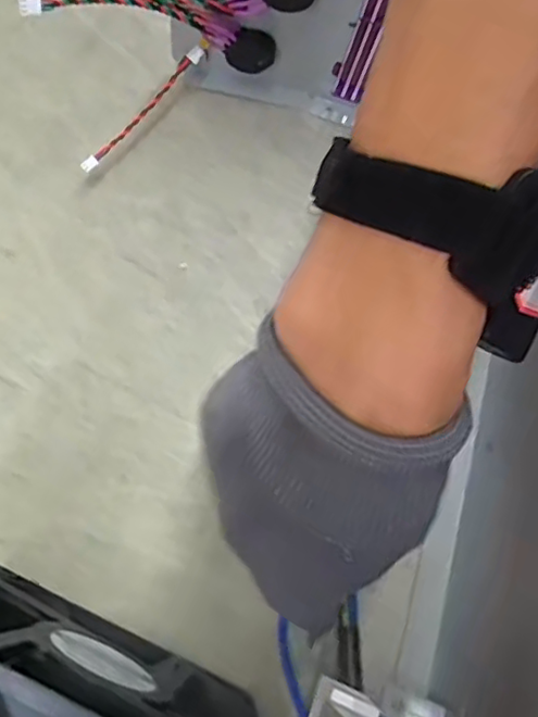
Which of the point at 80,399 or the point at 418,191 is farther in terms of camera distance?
the point at 80,399

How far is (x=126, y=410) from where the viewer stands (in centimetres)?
34.3

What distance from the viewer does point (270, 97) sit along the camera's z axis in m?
0.385

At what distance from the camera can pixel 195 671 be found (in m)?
0.304

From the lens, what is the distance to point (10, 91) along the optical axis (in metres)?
0.363

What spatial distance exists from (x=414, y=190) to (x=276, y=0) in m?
0.181

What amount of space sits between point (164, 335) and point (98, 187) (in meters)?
0.099

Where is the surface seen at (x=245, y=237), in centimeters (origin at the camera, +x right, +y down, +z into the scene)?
(-1.4, -7.2, 36.6)

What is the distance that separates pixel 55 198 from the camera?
35.8 cm

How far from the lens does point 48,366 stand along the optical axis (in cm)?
34.2

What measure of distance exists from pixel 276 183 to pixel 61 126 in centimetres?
14.0

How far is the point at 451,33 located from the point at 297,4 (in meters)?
0.166

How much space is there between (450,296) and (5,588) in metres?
0.215

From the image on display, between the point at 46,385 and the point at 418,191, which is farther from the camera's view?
the point at 46,385

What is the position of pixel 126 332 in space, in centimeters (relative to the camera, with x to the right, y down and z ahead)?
(-7.8, -1.6, 34.9)

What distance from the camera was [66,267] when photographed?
0.352 meters

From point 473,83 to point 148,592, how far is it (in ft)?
0.888

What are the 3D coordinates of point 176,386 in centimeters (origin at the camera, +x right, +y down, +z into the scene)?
(-5.0, 1.1, 34.9)

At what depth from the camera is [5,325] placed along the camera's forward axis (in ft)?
1.123

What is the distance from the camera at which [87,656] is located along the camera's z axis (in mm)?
251
